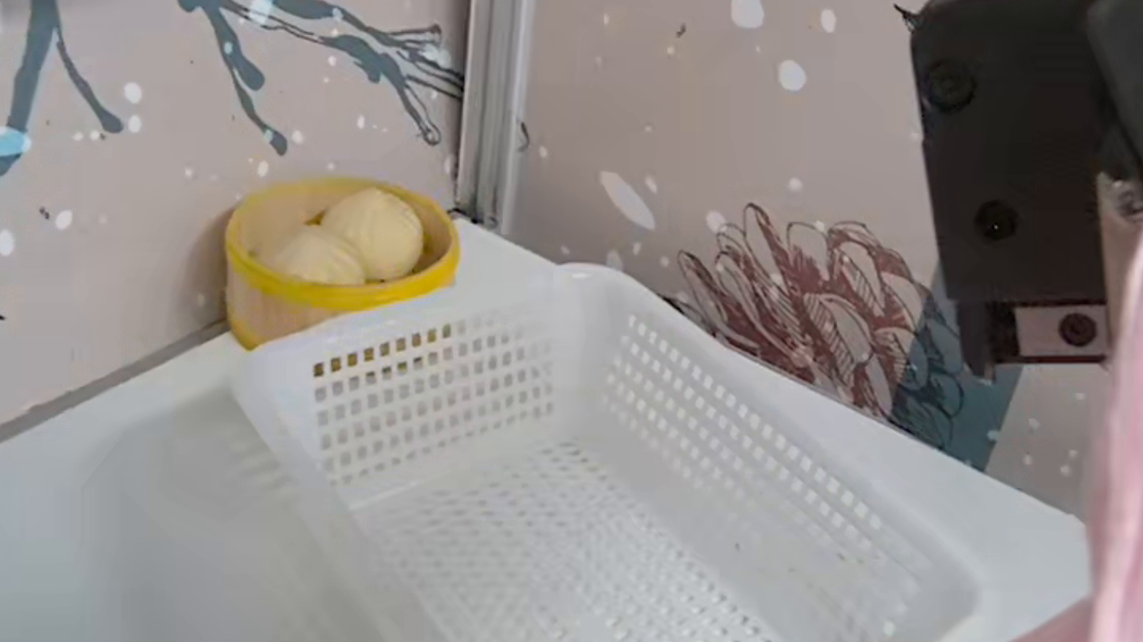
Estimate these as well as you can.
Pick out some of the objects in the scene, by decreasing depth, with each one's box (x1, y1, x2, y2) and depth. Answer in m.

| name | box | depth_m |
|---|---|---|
| egg | [319, 187, 425, 282] | 0.796 |
| egg | [260, 225, 366, 285] | 0.747 |
| yellow bowl | [224, 176, 460, 349] | 0.725 |

